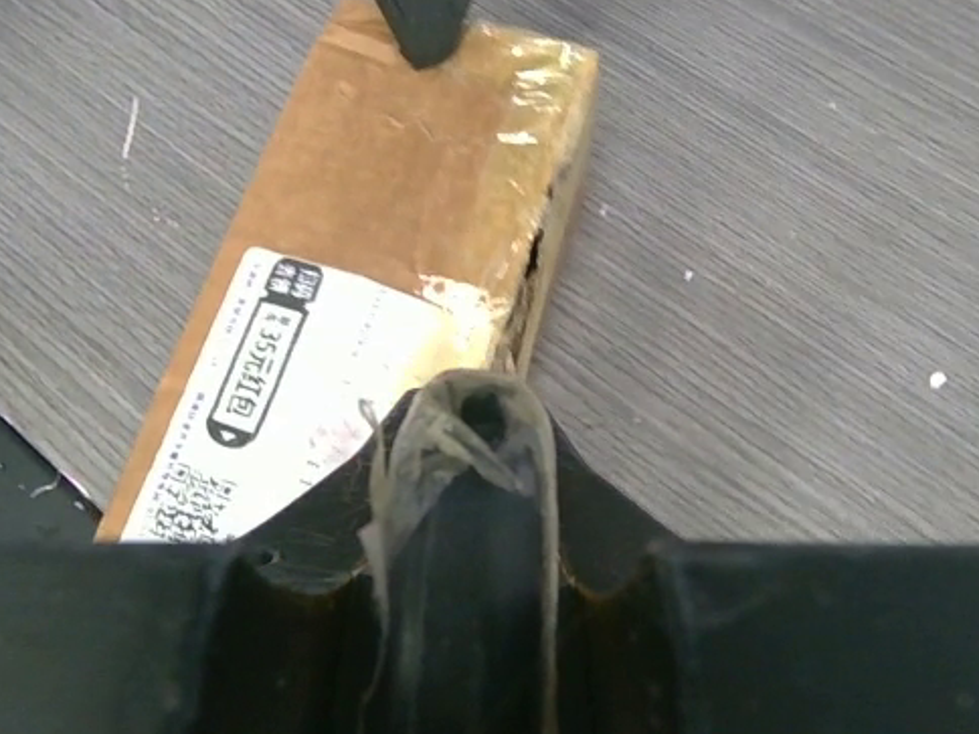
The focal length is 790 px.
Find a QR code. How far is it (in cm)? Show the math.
Location: (191, 504)
Edges: (153, 501), (227, 504)
Apparent span = √((227 − 153)² + (504 − 501)²) = 74 px
True span ≈ 1.7 cm
Depth = focal length × true span ÷ apparent span = 790 × 1.7 ÷ 74 = 18.1 cm
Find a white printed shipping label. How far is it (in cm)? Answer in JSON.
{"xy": [308, 342], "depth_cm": 17.8}
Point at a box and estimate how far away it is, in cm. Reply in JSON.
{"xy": [389, 257], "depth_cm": 18.2}
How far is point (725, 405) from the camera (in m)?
0.241
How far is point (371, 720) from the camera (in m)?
0.064
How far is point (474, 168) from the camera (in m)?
0.186
